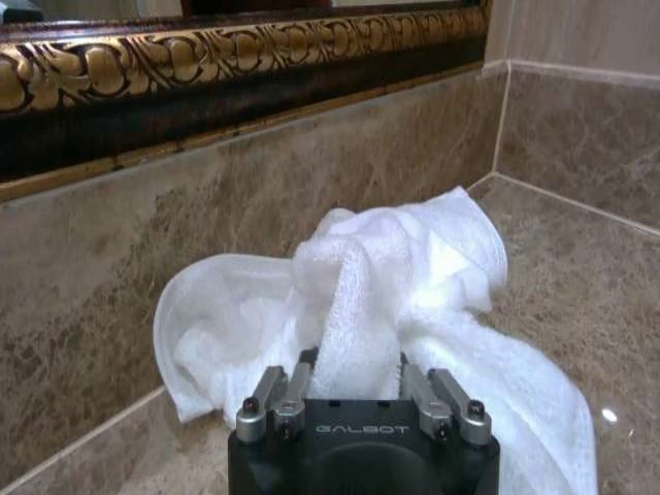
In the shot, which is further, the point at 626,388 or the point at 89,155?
the point at 626,388

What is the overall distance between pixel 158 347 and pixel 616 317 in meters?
0.345

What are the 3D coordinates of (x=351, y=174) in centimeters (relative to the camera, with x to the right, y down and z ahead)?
(1.4, -4.7, 28.0)

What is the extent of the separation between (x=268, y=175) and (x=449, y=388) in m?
0.152

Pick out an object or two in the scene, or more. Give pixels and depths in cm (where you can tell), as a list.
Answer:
- backsplash (124,258): 18.5 cm
- white towel (413,268)

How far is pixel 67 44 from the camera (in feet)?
0.491

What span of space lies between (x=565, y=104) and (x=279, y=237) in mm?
380

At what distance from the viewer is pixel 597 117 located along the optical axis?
15.28 inches

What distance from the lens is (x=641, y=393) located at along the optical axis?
22.6 centimetres

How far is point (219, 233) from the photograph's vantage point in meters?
0.217

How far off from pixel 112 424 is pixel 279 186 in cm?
15.4

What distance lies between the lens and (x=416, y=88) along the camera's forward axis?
1.019 feet

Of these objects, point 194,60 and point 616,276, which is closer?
point 194,60

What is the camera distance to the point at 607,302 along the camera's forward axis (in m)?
0.289

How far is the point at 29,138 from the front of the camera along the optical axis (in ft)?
0.490

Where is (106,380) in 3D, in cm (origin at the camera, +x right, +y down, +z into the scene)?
(-13.4, 5.7, 19.7)

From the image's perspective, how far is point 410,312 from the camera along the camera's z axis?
0.679 feet

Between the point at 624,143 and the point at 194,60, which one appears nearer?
the point at 194,60
